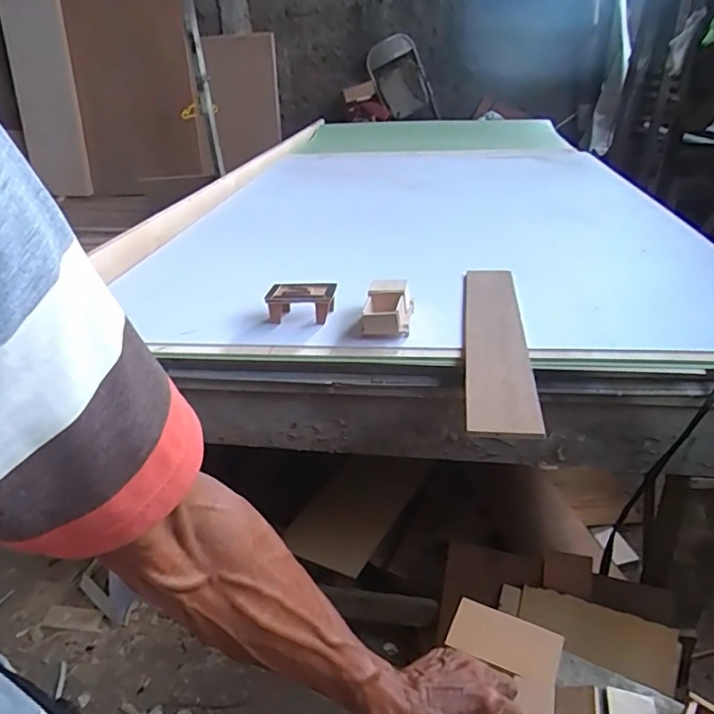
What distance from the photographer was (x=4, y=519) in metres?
0.214

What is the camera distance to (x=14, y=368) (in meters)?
0.192

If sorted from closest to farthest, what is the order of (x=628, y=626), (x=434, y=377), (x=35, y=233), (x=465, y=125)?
(x=35, y=233)
(x=434, y=377)
(x=628, y=626)
(x=465, y=125)

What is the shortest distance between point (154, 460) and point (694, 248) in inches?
42.41

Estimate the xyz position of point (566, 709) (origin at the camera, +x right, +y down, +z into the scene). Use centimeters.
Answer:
(18.9, 31.9, 47.0)

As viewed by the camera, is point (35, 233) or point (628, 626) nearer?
point (35, 233)

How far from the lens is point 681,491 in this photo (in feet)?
2.602

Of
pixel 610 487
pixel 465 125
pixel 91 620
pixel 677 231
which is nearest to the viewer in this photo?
pixel 677 231

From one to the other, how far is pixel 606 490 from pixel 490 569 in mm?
615

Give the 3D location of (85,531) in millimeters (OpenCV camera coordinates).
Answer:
(-129, 83, 248)

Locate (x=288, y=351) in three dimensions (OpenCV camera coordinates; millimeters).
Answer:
(-105, -9, 795)

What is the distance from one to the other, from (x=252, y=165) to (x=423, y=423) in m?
1.508

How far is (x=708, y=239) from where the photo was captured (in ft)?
3.319

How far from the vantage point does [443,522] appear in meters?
1.376

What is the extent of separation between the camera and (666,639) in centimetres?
87.9

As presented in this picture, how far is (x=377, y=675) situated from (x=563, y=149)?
6.965 ft

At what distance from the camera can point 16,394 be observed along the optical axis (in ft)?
0.642

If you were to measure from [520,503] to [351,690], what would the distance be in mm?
1081

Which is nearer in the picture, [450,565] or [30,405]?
[30,405]

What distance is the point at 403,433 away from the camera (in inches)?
32.28

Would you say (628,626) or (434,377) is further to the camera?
(628,626)

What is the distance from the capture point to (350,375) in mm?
783

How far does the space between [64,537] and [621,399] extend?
0.696 m
